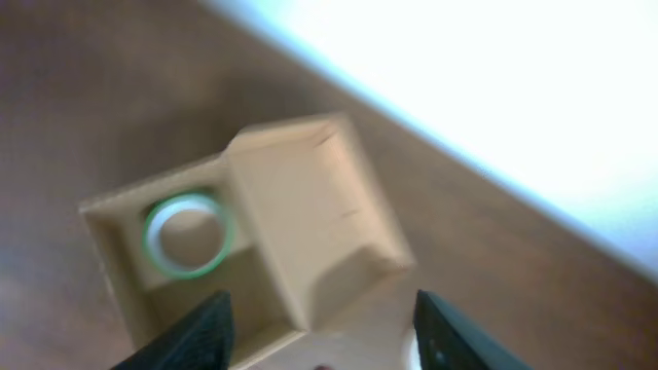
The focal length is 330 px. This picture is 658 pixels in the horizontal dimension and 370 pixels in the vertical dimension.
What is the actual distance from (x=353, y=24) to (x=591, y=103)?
0.929 feet

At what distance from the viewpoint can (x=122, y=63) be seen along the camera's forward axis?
0.435 metres

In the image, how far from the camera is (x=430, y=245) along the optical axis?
491 mm

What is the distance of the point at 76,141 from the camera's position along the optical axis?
1.306 feet

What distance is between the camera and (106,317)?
36.5 cm

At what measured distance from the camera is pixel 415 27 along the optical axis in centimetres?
37.2

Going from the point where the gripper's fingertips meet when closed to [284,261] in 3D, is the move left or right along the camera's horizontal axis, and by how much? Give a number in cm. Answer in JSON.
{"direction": "left", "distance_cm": 4.4}

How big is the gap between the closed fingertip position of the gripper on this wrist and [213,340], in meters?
0.031

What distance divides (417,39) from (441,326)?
378 mm

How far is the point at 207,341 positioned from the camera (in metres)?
0.074

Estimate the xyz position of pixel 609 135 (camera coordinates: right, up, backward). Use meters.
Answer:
(0.327, 0.057, -0.382)

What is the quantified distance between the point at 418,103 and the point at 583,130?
200mm

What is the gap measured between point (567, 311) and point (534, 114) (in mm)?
342

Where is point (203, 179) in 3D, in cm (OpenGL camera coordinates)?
(-14.9, 0.6, -40.3)

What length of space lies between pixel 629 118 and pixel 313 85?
38.4 centimetres

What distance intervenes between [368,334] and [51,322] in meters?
0.361

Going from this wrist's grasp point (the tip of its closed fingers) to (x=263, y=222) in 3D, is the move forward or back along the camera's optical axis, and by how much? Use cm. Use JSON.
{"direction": "forward", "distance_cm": 25.3}

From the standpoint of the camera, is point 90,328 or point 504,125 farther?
point 504,125

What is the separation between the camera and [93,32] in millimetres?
433

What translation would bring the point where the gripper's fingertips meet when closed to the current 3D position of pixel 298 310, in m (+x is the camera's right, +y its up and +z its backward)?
(-0.028, -0.095, -0.246)

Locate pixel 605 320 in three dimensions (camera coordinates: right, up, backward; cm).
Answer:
(46.0, -22.5, -54.5)

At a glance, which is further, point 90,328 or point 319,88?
point 319,88

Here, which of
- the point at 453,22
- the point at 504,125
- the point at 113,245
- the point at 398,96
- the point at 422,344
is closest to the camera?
the point at 422,344

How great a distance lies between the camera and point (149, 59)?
44.5 cm

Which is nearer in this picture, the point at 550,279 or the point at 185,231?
the point at 185,231

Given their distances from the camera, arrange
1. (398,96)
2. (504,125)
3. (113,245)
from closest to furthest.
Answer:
1. (113,245)
2. (504,125)
3. (398,96)

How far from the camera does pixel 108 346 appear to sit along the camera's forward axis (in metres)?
0.359
